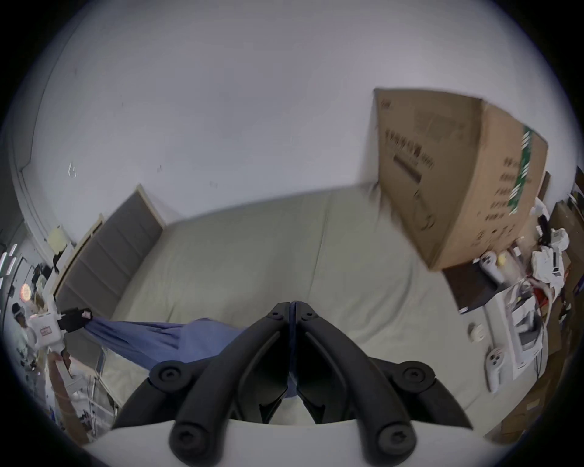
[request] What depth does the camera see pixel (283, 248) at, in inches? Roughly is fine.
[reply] 25 in.
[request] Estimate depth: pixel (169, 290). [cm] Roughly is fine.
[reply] 60 cm.
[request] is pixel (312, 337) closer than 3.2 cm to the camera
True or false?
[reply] False.
